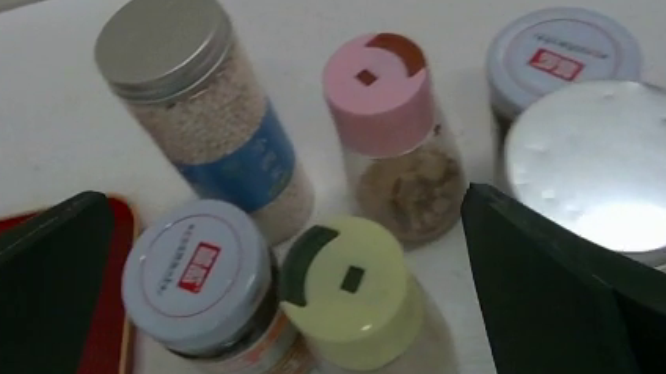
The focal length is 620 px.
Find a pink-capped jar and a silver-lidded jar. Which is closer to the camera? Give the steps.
Pink-capped jar: at (402, 159), depth ≈ 27.8 cm
Silver-lidded jar: at (168, 54), depth ≈ 24.7 cm
Depths: 24.7 < 27.8
Closer to the camera: silver-lidded jar
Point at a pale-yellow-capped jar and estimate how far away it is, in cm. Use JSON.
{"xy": [374, 329], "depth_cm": 20.1}
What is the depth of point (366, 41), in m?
0.28
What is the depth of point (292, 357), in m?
0.28
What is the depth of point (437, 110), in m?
0.28
